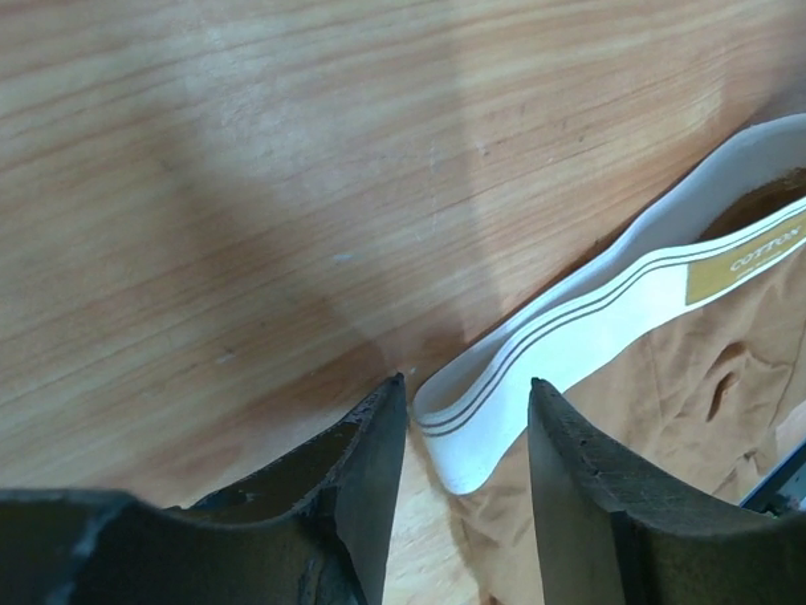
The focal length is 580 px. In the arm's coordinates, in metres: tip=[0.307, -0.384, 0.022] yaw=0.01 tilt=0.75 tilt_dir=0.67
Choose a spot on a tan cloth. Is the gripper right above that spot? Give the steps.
Tan cloth: pixel (695, 394)
Spot straight below the gripper: (443, 376)
Offset right in the image: about 0.130 m
Offset up in the image: about -0.054 m
Image right, in the arm's axes = (cos(yaw), sin(yaw)) = (cos(0.01), sin(0.01)) = (1.000, 0.010)
Image up, in the arm's axes = (-sin(yaw), cos(yaw)) = (-0.010, 1.000)
Move = offset right * image right + offset up * image up = 0.130 * (1.000, 0.010) + (-0.054) * (-0.010, 1.000) = (0.131, -0.053) m
Target = tip + move = (0.307, -0.384) + (0.131, -0.053) = (0.438, -0.437) m
Length of the move = sqrt(0.131^2 + (-0.053)^2) = 0.141 m
Lined up (within 0.02 m)? 0.141 >= 0.02, so no
